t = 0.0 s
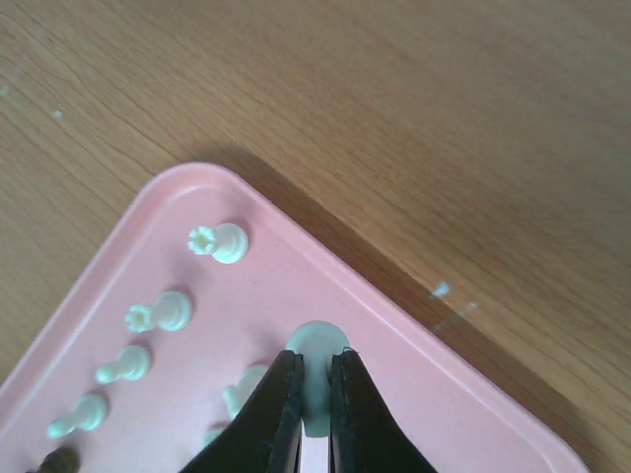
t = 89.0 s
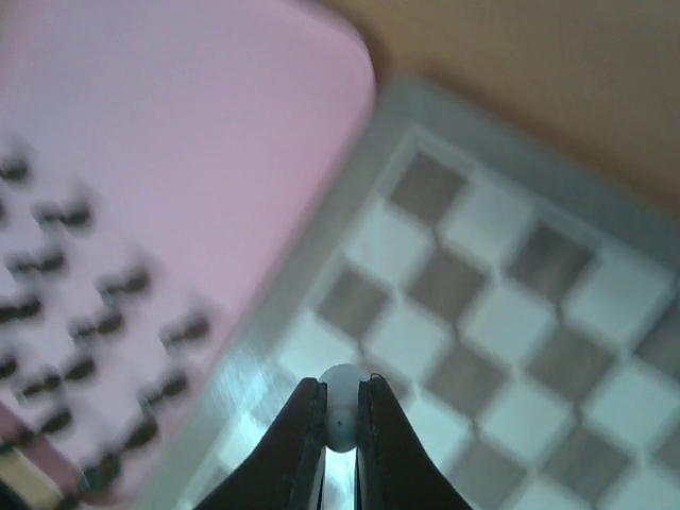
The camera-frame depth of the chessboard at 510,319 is 18 cm.
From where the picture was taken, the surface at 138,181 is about 24 cm away.
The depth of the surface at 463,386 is 18 cm.
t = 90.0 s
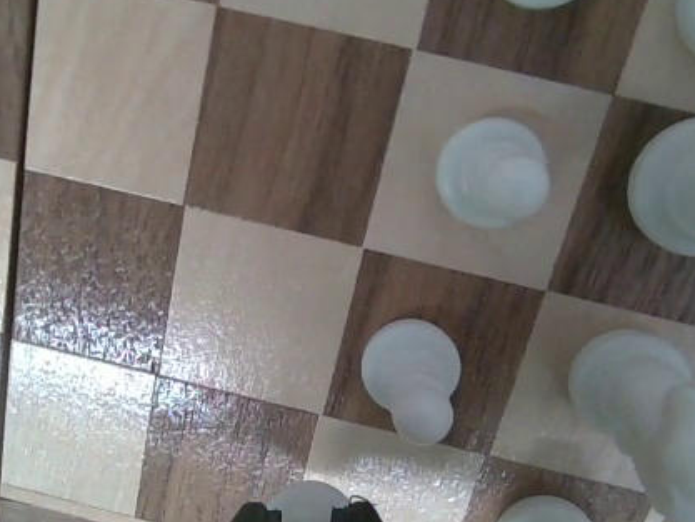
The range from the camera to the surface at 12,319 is 11 cm.
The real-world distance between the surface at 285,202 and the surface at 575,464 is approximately 7 cm.
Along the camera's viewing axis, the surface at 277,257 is 11 cm out.
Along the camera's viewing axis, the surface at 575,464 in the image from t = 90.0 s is 11 cm out.
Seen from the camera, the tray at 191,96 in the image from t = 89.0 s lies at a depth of 23 cm.
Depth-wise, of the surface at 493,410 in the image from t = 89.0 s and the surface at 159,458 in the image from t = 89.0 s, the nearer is the surface at 493,410 in the image from t = 89.0 s.
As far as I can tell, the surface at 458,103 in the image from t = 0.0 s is 16 cm from the camera.
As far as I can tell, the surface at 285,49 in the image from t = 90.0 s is 10 cm from the camera.
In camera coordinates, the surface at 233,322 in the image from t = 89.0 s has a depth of 23 cm.
